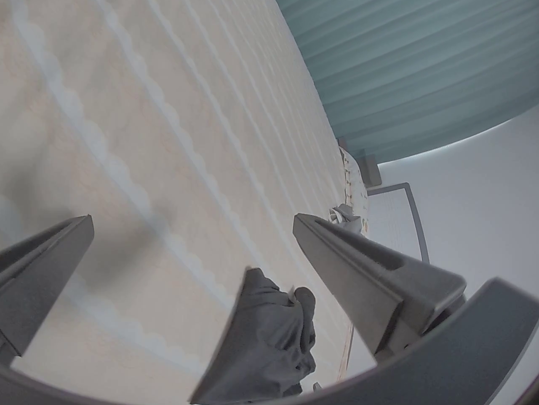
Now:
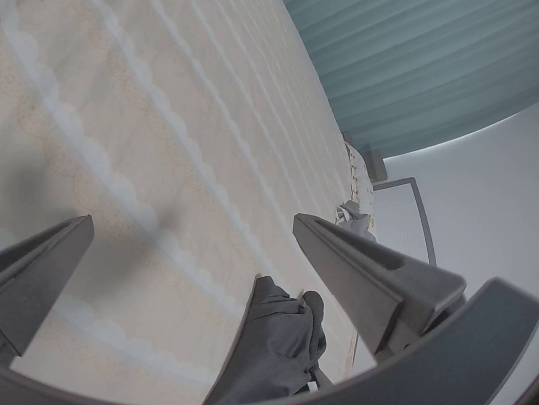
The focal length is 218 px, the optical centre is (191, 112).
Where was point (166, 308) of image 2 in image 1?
[156, 289]
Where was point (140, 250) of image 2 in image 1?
[132, 229]
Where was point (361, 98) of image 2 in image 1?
[355, 103]
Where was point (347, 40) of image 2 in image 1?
[342, 46]
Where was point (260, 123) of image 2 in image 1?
[252, 120]
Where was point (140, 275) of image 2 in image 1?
[132, 254]
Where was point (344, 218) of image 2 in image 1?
[336, 220]
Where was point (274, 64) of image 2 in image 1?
[267, 66]
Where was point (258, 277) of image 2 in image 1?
[248, 269]
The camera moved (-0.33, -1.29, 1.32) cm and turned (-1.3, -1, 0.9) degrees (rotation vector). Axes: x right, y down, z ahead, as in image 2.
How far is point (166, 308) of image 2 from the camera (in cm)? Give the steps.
In image 1: (156, 289)
Lens distortion: too large to triangulate
Depth ≈ 12.9 cm
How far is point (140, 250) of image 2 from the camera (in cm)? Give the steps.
In image 1: (132, 229)
Lens distortion: too large to triangulate
Depth ≈ 13.3 cm
